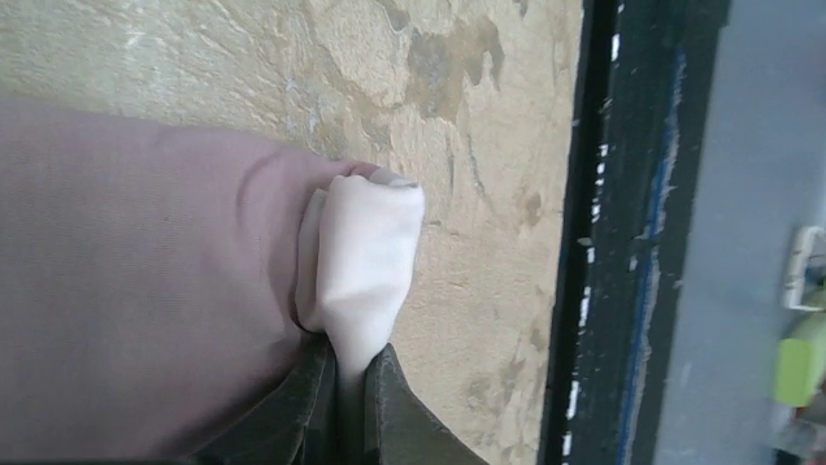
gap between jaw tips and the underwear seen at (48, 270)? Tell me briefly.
The underwear seen at (48, 270) sits 74 mm from the gripper's fingertips.

